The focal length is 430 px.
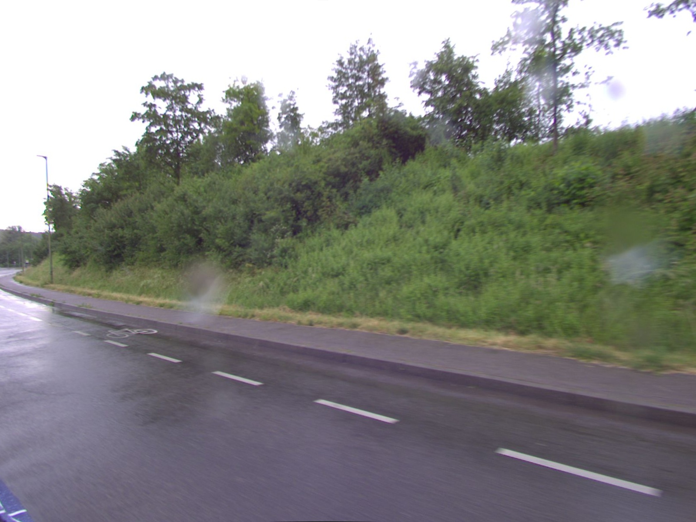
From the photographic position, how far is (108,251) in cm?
2233

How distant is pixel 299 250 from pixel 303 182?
2.82 m

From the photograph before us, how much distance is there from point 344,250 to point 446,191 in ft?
13.0

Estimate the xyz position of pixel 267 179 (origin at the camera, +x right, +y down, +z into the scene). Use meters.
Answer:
(-3.19, -3.14, 17.07)

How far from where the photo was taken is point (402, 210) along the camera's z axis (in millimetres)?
14337

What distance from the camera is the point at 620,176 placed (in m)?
11.0

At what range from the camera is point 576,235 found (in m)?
9.48

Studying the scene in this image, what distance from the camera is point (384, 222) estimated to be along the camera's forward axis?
13822mm

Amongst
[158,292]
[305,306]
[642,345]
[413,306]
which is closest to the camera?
[642,345]

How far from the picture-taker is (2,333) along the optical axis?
9540 millimetres

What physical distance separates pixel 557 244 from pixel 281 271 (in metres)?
7.89

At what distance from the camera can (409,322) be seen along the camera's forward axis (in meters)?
8.20

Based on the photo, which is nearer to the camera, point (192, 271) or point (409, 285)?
point (409, 285)

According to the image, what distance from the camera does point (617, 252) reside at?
841cm

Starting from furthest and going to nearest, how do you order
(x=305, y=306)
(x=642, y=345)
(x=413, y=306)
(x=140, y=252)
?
(x=140, y=252) > (x=305, y=306) > (x=413, y=306) > (x=642, y=345)

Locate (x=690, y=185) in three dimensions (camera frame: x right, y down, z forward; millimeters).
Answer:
(7042, -1515, 9312)

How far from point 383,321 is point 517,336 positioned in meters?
2.73

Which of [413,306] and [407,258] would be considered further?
[407,258]

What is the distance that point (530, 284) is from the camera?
323 inches

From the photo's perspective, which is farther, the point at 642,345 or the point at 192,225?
the point at 192,225

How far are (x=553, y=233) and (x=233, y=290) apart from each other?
902 cm

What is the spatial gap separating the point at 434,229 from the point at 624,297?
472 centimetres

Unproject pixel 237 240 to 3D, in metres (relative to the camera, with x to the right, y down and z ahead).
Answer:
(-4.05, -0.74, 15.67)
